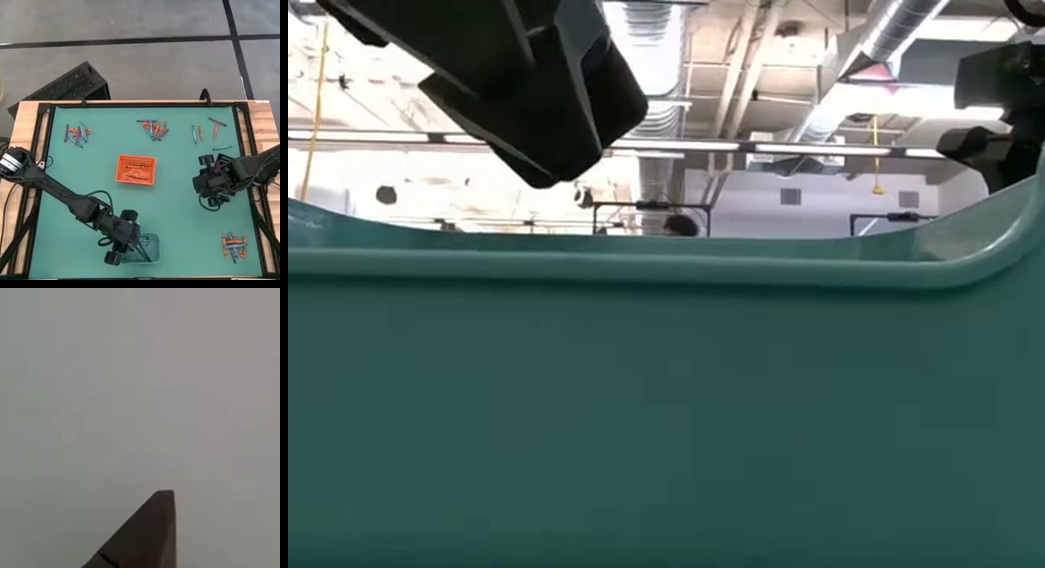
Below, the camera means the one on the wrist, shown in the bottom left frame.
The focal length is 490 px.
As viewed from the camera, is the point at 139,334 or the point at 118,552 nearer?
the point at 118,552

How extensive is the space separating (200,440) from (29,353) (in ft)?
0.24

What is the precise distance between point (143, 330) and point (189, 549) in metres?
0.09

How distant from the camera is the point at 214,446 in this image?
0.20 metres

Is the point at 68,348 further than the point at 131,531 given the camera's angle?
Yes

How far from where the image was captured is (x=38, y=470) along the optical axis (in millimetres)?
187

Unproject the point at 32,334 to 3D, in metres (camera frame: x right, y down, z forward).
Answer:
(-0.040, -0.035, 0.188)

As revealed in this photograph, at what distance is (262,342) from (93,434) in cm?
8.0

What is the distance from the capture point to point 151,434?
19.6cm

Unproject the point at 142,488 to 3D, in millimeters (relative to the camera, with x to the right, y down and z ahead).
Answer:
(1, 24, 195)

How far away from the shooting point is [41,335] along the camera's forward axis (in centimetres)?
18.8

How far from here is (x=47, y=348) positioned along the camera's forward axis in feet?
0.62

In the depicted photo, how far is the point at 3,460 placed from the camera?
0.18 meters

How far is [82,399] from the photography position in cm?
19.1

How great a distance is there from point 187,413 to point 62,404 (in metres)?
0.05

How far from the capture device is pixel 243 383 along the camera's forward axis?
203 millimetres

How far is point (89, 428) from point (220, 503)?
62 millimetres

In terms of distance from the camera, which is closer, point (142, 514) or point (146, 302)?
point (142, 514)

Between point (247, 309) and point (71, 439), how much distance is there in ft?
0.29

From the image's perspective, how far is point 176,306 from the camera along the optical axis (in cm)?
19.7

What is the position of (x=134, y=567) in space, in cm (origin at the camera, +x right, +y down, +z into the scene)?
(-0.1, 2.1, 7.2)
